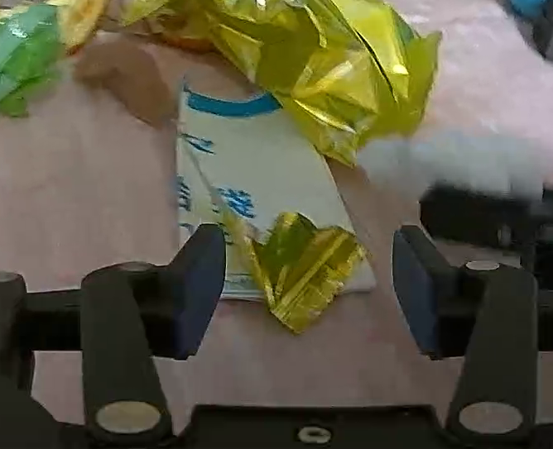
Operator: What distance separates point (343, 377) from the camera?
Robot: Approximately 18.0 centimeters.
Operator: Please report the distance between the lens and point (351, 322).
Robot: Approximately 19.7 centimeters.
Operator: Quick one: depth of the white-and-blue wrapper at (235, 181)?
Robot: Approximately 23.9 centimeters.
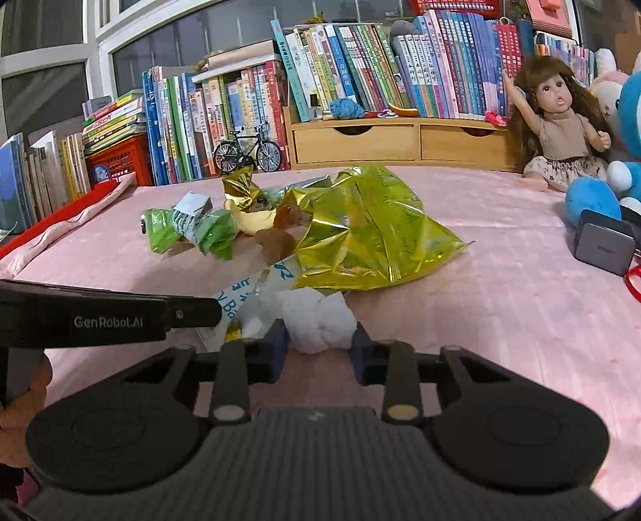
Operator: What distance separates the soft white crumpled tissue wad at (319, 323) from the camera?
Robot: Approximately 13.4 centimeters.
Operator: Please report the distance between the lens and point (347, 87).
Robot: Approximately 55.4 centimeters.
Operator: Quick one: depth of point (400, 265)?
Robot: Approximately 20.4 centimeters.
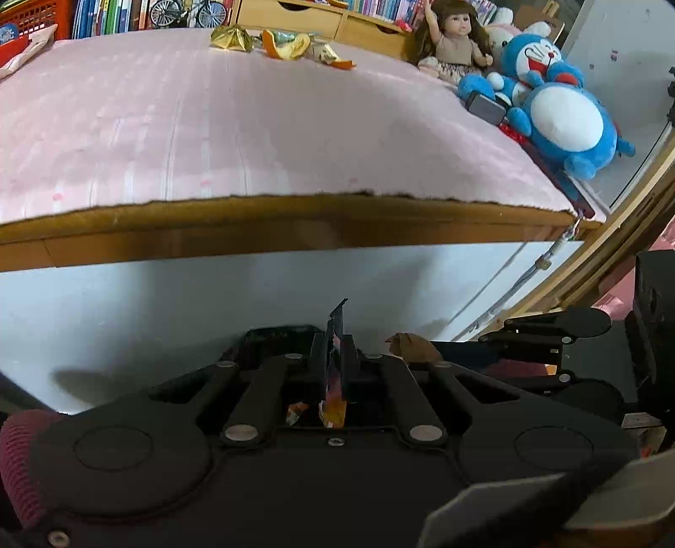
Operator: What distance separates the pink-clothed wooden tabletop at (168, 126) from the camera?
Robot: Approximately 18.0 centimeters.
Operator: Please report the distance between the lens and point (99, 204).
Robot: Approximately 12.8 centimeters.
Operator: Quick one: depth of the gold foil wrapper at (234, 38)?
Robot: Approximately 33.5 centimeters.
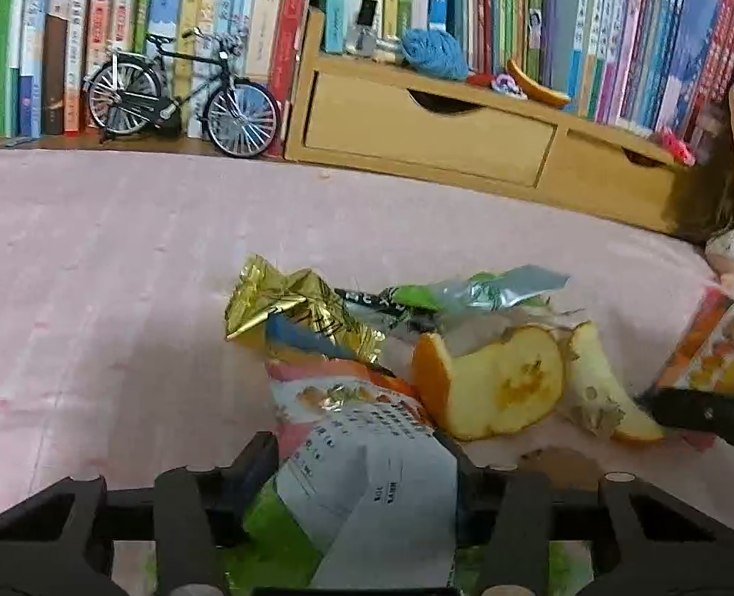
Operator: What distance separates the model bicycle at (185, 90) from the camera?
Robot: Approximately 42.6 centimeters.
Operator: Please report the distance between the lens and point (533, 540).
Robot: Approximately 7.2 centimeters.
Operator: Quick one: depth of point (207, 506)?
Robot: Approximately 8.8 centimeters.
